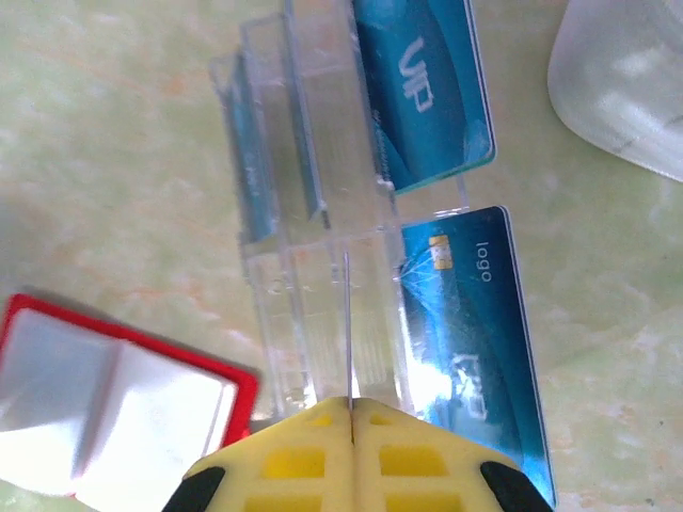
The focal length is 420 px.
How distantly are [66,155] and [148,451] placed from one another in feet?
0.593

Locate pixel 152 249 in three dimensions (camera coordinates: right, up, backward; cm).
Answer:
(-11.2, 0.4, -24.1)

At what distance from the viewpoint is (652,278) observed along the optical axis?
21.2 cm

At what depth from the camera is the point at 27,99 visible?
0.248 meters

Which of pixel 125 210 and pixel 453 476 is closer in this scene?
pixel 453 476

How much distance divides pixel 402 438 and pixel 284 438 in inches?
0.81

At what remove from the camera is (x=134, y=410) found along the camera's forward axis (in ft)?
0.771

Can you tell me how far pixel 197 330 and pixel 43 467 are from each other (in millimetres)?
122

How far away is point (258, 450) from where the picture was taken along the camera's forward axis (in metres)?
0.069

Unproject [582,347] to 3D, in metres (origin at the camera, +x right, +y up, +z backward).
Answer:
(0.125, -0.048, -0.216)

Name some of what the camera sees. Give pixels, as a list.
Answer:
- clear rack (310, 298)
- thin sheet (349, 320)

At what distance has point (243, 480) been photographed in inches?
2.40

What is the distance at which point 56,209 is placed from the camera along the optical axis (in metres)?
0.247

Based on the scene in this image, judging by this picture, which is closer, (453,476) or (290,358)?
(453,476)

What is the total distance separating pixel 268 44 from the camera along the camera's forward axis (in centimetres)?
22.8

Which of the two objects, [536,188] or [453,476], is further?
[536,188]

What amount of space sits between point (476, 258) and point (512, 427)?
0.173 feet

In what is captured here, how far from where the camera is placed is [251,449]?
6.9 centimetres
